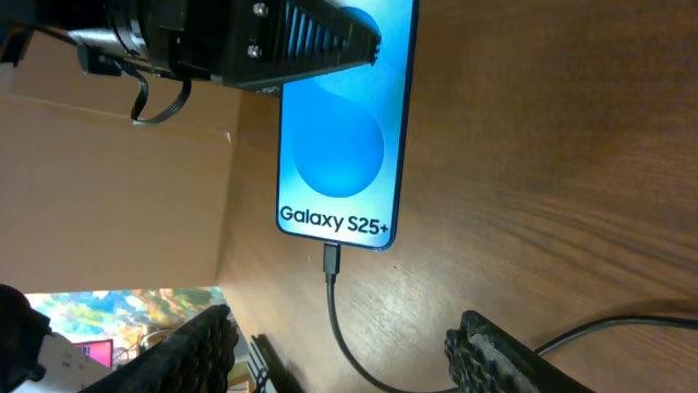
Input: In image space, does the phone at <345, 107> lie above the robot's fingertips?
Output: Yes.
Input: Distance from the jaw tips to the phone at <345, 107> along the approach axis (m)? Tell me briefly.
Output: 0.126m.
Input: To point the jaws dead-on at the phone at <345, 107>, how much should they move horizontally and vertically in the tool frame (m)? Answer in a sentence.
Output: Move the gripper 0.001m left and 0.034m up.
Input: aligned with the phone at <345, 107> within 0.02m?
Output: no
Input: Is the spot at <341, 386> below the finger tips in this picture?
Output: Yes.
